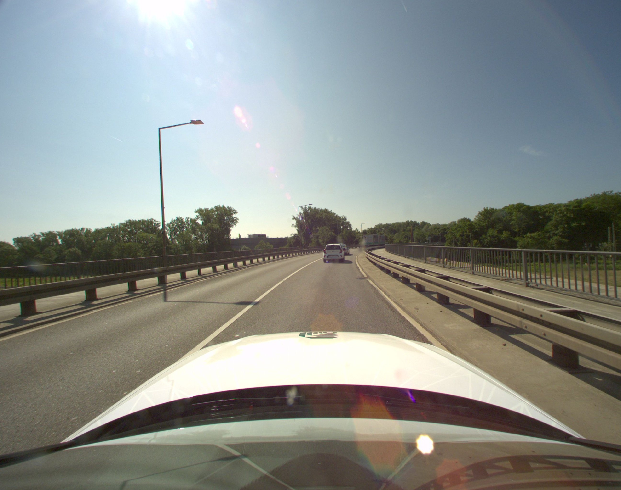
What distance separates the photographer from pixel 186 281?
9.75 meters

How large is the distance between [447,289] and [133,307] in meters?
7.36

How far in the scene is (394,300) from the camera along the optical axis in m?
5.93

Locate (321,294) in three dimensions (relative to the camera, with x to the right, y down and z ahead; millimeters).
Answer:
(204, 1509, 6933)

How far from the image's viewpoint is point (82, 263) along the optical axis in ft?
28.8

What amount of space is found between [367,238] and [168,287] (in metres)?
53.0

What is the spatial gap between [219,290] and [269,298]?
2.44 metres

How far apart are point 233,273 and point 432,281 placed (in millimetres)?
10291

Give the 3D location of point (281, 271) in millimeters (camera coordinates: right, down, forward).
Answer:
(-1868, 1548, 12986)

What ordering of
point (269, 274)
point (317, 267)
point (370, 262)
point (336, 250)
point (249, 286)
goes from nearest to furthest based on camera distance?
1. point (249, 286)
2. point (269, 274)
3. point (317, 267)
4. point (370, 262)
5. point (336, 250)

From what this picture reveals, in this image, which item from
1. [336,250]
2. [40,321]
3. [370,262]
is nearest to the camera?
[40,321]

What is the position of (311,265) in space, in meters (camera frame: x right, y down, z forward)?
(-0.25, 1.52, 16.15)

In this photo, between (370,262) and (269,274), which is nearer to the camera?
(269,274)

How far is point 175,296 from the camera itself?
7.26 meters

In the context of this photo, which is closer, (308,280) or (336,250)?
(308,280)

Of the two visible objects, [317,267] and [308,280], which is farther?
[317,267]

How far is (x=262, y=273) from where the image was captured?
40.5 ft

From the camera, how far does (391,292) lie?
22.1 ft

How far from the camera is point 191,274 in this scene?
40.3ft

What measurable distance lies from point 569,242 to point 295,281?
106 meters

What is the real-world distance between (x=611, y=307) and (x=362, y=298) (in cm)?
463

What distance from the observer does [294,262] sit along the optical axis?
64.2 ft

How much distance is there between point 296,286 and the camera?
27.2 feet
